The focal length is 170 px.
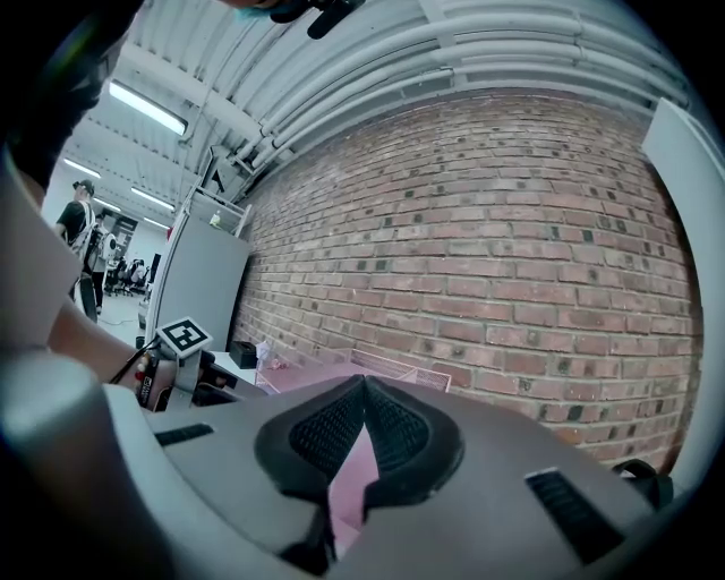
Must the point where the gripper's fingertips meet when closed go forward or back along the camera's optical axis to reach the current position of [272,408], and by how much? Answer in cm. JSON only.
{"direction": "back", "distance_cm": 4.8}

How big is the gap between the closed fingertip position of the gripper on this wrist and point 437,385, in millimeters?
400

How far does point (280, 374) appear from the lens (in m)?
0.307

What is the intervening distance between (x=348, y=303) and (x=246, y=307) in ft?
2.998

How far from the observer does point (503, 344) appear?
0.342 m

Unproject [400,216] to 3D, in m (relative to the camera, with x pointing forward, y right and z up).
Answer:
(0.592, 0.131, 0.268)

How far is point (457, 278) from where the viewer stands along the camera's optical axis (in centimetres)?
44.3

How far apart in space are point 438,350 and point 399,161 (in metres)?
0.793

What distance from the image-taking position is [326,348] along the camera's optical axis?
61.6 cm

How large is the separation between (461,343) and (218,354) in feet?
4.016

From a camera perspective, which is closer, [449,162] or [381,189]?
[449,162]

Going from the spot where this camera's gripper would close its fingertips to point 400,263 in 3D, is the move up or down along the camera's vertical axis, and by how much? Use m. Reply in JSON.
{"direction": "up", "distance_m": 0.140}

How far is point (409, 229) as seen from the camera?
1.836 feet

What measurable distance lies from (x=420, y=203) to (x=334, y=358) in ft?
2.093

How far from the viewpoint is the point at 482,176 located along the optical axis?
45.9cm

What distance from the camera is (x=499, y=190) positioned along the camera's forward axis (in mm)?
421

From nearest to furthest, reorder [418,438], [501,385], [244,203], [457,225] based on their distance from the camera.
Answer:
[418,438] < [501,385] < [457,225] < [244,203]

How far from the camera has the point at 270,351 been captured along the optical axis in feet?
2.397

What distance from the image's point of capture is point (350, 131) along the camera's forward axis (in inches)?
39.96

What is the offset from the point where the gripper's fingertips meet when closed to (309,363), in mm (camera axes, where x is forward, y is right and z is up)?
(535, -214, -241)

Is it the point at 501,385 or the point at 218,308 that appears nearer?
the point at 501,385

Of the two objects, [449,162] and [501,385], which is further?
[449,162]

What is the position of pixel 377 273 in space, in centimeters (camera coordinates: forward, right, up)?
(58.1, 4.5, 5.6)

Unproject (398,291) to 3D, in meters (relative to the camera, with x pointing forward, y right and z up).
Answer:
(0.528, 0.104, -0.005)

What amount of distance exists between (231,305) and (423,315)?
4.137 feet

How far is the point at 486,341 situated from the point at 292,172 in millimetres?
1807

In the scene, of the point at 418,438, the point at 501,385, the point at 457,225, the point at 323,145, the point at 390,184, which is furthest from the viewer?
the point at 323,145
